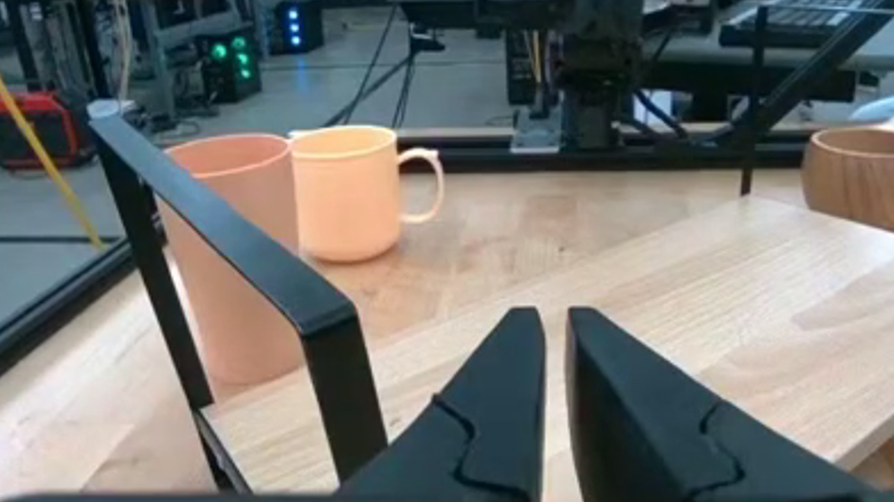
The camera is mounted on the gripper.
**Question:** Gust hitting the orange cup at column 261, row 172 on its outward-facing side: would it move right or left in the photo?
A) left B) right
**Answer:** B

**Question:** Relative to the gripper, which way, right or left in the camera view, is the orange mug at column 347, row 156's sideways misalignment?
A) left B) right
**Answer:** A

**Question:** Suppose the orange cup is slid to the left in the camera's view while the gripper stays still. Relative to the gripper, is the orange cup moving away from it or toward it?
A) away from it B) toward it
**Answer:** A

